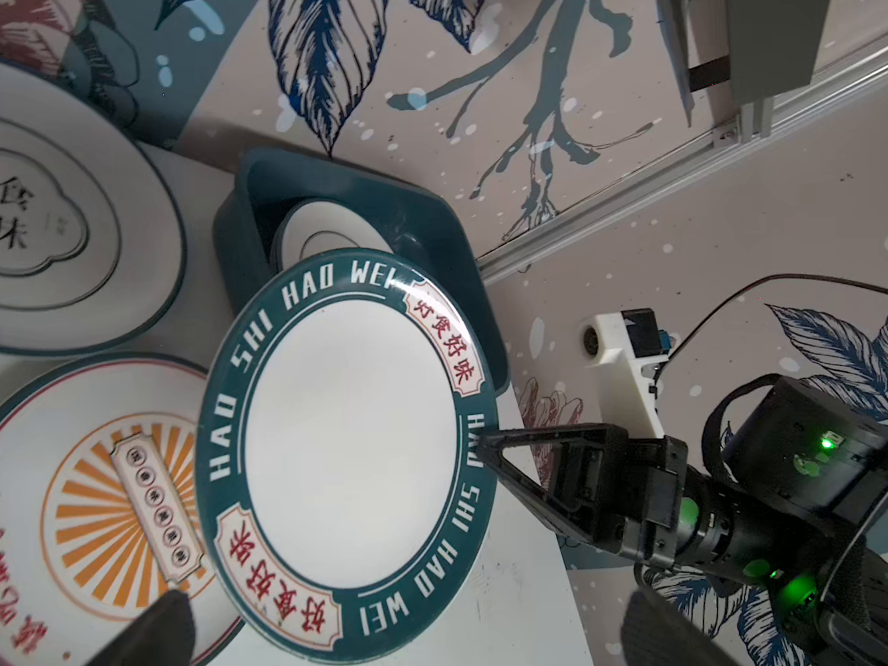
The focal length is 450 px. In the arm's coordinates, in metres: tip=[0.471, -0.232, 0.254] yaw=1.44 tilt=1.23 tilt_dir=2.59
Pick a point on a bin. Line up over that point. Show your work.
Bin: pixel (239, 252)
Spot straight below the gripper: (46, 645)
Error right in the picture ~ 0.023 m
Error up in the picture ~ 0.225 m
Picture right, in the arm's axes = (cos(yaw), sin(yaw)) = (cos(1.44), sin(1.44)) = (0.130, 0.991)
Picture up, in the arm's axes = (-sin(yaw), cos(yaw)) = (-0.991, 0.130)
Move = error right * picture right + error up * picture up = 0.023 * (0.130, 0.991) + 0.225 * (-0.991, 0.130) = (-0.220, 0.052) m
New position = tip + move = (0.471, -0.232) + (-0.220, 0.052) = (0.251, -0.180) m
Distance to move = sqrt((-0.220)**2 + 0.052**2) = 0.226 m
Lined up already (within 0.02 m)? 0.226 >= 0.02, so no
